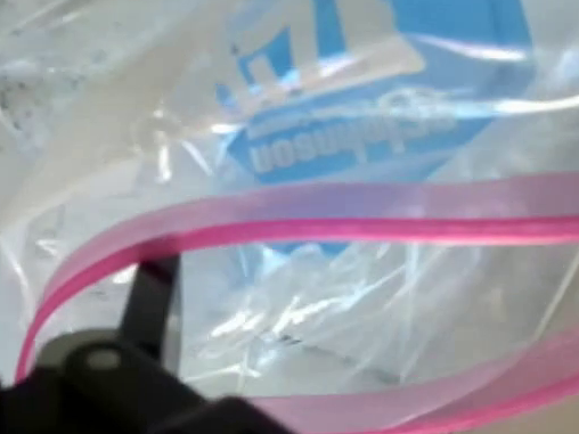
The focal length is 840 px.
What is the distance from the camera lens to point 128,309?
0.13 m

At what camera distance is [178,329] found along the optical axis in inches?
5.83

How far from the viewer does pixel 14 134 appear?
238mm

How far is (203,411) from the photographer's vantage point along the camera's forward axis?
3.78 inches

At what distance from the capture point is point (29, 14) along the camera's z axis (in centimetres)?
21.0

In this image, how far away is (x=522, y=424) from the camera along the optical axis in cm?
38.9

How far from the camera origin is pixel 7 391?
0.370 ft
